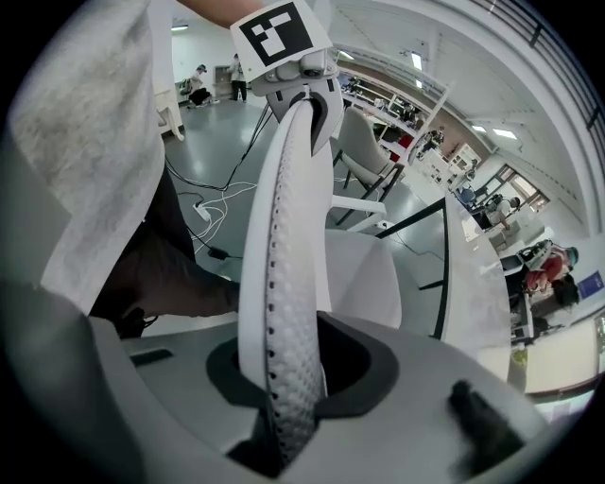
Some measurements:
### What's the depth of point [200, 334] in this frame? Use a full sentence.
From where the picture was taken, point [200, 334] is about 628 mm away.

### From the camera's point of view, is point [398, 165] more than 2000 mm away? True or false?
False.

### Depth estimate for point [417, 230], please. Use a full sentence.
From the viewpoint of this photo, point [417, 230] is 1461 mm away.

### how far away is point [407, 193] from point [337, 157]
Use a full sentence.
The real-world distance between point [337, 157] and point [407, 193] is approximately 1511 mm.

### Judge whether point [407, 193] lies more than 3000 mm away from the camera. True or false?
False.

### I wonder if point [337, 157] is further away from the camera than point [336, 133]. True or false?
False.

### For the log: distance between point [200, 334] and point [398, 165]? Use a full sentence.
The distance of point [200, 334] from point [398, 165] is about 1530 mm.

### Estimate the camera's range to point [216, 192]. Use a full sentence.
From the lens, point [216, 192] is about 1068 mm away.

